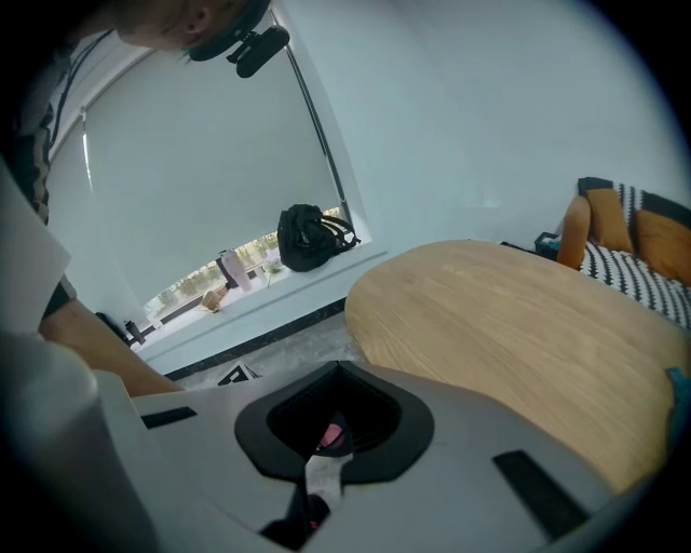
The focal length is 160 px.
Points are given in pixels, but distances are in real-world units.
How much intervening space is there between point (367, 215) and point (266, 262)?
2.276 feet

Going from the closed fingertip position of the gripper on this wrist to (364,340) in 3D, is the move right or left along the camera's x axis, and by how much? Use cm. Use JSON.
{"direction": "right", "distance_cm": 4.7}

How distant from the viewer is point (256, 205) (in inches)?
35.40

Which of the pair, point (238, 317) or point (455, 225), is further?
point (455, 225)

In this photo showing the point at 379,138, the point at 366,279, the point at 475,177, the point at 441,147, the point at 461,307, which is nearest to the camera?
the point at 461,307

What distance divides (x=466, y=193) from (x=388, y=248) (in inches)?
34.52

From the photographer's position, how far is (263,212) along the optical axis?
0.93 m

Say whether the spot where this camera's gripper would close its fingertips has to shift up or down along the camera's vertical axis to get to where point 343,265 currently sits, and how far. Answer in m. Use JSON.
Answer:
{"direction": "up", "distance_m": 0.149}

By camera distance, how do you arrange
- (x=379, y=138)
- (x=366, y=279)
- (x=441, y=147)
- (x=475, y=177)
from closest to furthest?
(x=366, y=279), (x=379, y=138), (x=441, y=147), (x=475, y=177)

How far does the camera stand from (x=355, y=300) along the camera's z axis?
1.241ft

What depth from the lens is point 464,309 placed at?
0.806ft

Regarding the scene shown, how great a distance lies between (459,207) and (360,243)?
35.82 inches

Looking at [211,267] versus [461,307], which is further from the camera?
[211,267]

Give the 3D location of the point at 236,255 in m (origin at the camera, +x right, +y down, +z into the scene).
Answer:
(-0.574, -0.144, 0.807)

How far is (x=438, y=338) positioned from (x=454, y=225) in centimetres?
128.8

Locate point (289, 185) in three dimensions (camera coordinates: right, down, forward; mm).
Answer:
(-321, -605, 914)

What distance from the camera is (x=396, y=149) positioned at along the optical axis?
2.527 ft

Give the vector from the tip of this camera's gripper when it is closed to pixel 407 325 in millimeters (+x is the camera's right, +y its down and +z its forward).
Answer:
(123, 24, 160)

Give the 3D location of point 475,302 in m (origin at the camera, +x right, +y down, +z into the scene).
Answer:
(0.245, 0.039, 0.246)

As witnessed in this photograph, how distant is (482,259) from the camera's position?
34.3 cm

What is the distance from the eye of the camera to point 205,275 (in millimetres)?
993

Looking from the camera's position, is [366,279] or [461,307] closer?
[461,307]

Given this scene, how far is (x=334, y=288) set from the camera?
39.77 inches

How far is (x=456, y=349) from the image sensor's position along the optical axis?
19.5cm

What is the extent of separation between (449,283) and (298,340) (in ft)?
2.99

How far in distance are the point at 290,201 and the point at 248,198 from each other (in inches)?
10.44

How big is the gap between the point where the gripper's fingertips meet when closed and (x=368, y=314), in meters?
0.23
